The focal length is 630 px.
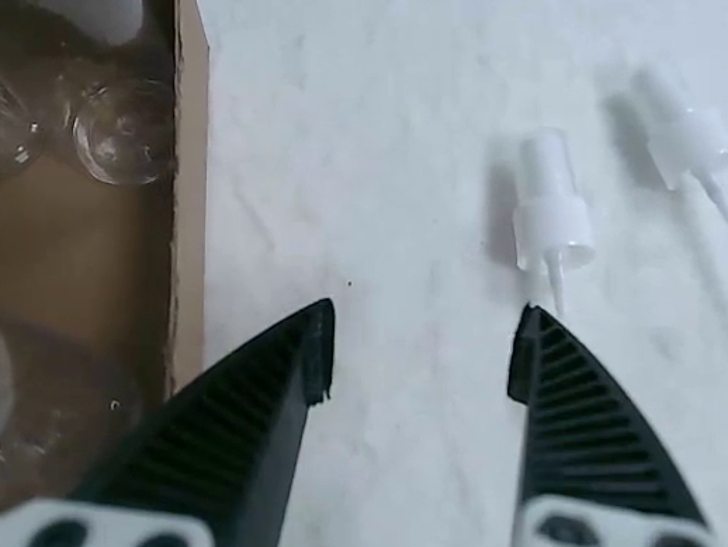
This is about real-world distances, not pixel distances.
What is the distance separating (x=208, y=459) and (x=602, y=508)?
5.4 cm

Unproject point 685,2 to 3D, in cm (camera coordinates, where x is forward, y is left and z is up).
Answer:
(23.4, -12.1, 10.2)

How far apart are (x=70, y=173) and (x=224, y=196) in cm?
4.8

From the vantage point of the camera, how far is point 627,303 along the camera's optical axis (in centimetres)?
19.4

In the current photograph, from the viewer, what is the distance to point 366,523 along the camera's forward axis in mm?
171

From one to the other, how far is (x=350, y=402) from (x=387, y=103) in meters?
0.10

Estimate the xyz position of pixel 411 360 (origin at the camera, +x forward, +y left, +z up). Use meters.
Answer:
(0.186, -0.014, -0.026)

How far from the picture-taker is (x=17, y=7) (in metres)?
0.13

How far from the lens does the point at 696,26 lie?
0.755 feet

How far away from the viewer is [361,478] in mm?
175

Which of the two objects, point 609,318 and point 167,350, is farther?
point 609,318

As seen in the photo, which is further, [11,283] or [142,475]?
[11,283]

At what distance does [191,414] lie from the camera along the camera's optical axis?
101 mm

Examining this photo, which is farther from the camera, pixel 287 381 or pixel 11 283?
pixel 11 283

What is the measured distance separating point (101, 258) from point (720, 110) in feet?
0.69

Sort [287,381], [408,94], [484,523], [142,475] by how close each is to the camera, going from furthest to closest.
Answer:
[408,94]
[484,523]
[287,381]
[142,475]

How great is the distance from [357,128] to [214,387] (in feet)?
0.41

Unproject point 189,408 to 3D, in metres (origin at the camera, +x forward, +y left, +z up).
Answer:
(0.102, 0.028, -0.021)

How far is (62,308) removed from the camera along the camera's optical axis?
18.8 centimetres

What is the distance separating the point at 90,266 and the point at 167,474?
0.397ft

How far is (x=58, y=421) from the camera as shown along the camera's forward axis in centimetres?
17.7

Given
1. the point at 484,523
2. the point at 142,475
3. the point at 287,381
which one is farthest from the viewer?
the point at 484,523

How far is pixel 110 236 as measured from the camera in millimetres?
196
